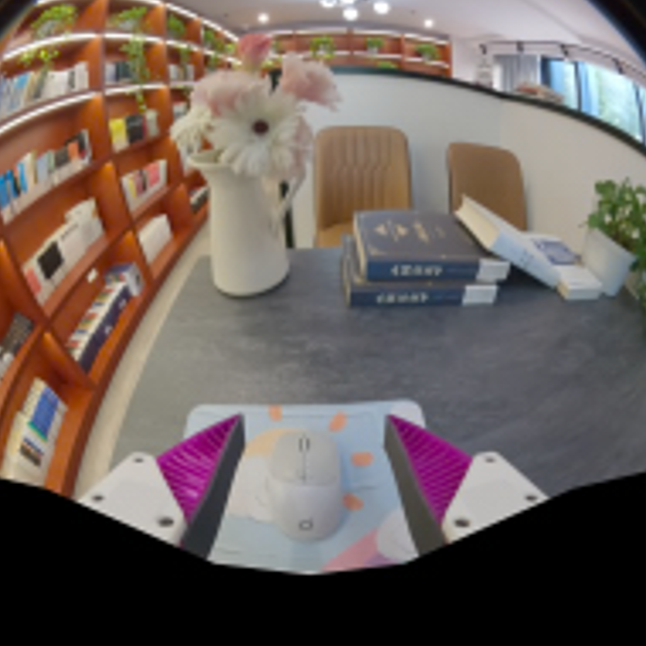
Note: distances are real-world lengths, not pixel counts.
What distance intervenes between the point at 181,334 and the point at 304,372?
0.190 metres

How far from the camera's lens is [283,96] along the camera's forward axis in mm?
260

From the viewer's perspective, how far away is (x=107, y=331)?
128.4 cm

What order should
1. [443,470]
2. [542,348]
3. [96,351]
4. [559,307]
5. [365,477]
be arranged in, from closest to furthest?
[443,470], [365,477], [542,348], [559,307], [96,351]

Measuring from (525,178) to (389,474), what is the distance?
1.404 metres

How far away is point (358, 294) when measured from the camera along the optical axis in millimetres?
408

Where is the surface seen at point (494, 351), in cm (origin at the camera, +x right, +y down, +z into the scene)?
(22.9, 4.1, 34.8)

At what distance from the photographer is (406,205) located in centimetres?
117.1

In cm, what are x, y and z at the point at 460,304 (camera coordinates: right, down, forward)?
(20.9, -2.6, 41.6)

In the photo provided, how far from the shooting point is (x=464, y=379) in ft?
1.058

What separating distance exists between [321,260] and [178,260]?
6.059 feet

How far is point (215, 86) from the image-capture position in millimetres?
209

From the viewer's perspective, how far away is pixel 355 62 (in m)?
3.030

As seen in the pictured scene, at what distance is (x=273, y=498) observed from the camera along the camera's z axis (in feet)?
0.692

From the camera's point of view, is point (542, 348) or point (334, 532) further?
point (542, 348)

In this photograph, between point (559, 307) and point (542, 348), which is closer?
point (542, 348)

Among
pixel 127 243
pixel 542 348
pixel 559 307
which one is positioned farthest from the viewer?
pixel 127 243

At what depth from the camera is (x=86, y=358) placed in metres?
1.107

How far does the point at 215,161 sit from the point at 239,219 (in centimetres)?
9.2

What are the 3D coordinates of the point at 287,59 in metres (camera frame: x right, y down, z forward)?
(-0.037, -0.297, 0.234)

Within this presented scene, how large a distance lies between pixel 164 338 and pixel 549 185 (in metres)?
1.395

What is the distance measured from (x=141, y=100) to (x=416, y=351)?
1.977 m

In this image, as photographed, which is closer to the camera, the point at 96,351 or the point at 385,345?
the point at 385,345
